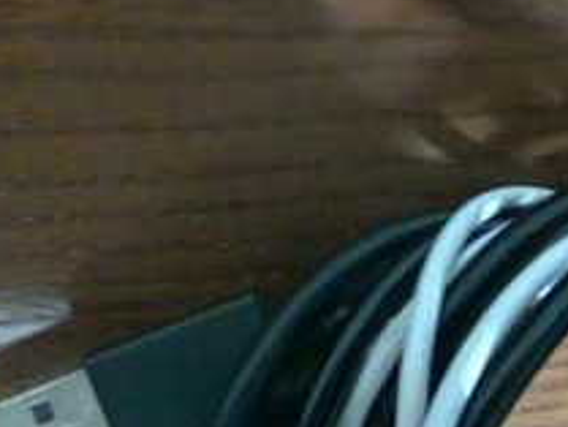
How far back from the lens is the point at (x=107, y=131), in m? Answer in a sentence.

The estimated depth of the point at (x=107, y=131) from the camera is 0.102m.

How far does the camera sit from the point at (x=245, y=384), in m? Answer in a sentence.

The distance between the lens and the point at (x=245, y=384) is 0.100m.

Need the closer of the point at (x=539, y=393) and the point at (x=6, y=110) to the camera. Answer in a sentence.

For the point at (x=539, y=393) versus the point at (x=6, y=110), closer to the camera is the point at (x=6, y=110).

